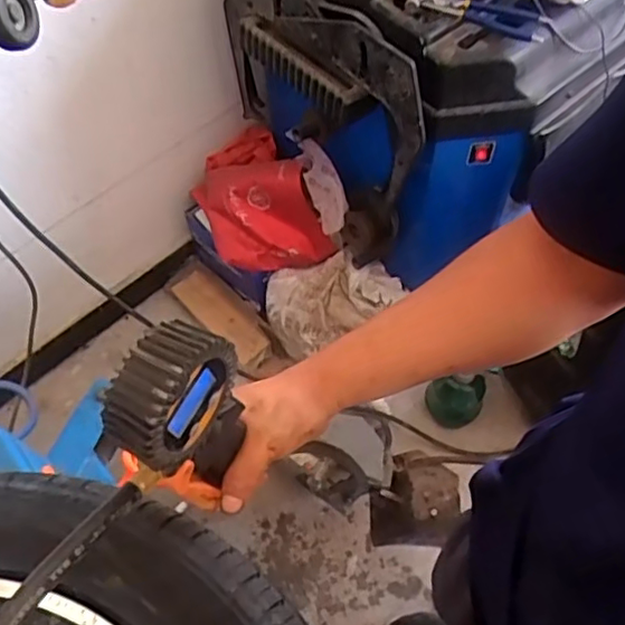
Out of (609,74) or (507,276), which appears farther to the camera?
(609,74)

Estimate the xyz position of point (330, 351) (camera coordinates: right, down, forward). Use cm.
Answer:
(1.4, 3.0, 50.4)

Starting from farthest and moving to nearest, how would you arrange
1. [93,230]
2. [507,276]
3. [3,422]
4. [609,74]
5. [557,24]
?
[3,422] > [93,230] > [609,74] > [557,24] > [507,276]

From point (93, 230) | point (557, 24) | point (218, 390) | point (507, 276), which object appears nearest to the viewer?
point (218, 390)

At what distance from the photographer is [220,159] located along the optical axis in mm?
1487

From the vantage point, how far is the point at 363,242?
4.584ft

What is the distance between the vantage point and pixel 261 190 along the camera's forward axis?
1.41 meters

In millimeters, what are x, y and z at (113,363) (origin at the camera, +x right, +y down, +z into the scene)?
(-497, 128, 1636)

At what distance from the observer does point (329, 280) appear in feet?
4.79

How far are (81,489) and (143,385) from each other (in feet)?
0.87

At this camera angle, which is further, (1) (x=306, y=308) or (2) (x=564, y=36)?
(1) (x=306, y=308)

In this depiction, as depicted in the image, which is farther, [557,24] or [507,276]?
[557,24]

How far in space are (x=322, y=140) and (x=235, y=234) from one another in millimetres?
288

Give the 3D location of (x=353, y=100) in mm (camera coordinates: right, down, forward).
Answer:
(69, -352, 1083)

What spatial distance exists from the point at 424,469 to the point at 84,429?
2.006 ft

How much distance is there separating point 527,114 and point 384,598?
0.97m

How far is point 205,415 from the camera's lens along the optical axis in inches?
14.51

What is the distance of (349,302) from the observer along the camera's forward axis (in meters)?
1.49

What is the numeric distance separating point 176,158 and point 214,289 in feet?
1.22

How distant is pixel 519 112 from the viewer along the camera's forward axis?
1.08 meters

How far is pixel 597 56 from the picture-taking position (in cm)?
112.0

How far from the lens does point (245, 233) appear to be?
1.44 m

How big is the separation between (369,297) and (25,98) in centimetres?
80.5
